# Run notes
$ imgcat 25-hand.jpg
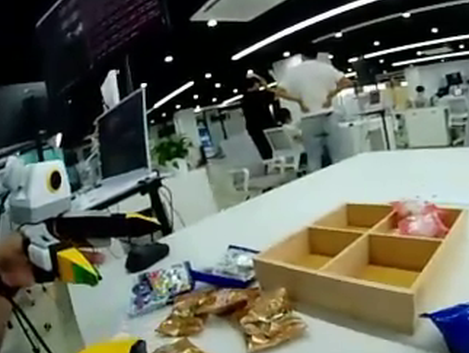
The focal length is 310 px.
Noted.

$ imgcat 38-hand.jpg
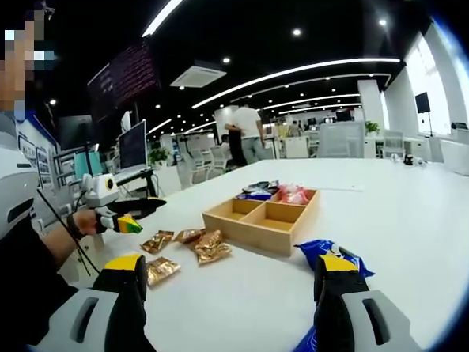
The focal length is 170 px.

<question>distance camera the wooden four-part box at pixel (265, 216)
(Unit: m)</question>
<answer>Somewhere near 0.37m.</answer>
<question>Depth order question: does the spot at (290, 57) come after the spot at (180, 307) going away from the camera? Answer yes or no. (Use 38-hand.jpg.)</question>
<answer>Yes.</answer>
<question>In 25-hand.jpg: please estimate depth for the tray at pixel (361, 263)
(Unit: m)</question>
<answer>It's 0.33m away.</answer>
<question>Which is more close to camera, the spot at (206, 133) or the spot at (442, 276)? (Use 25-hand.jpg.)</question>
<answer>The spot at (442, 276) is closer to the camera.</answer>
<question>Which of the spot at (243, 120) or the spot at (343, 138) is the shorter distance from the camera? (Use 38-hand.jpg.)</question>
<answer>The spot at (343, 138).</answer>
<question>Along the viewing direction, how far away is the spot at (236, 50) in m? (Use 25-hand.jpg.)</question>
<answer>It's 5.22m away.</answer>
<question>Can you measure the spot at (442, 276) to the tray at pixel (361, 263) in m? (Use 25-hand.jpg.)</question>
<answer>roughly 0.10m</answer>
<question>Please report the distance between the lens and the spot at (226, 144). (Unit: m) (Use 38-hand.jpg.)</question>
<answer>The depth is 3.67m.</answer>
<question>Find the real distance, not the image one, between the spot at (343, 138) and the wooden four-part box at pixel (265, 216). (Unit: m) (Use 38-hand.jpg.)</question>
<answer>Roughly 1.20m.</answer>
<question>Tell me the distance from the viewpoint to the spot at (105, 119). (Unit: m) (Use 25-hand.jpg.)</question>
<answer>It's roughly 1.00m from the lens.</answer>
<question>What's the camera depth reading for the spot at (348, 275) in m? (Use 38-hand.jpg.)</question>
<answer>I'd estimate 0.06m.</answer>
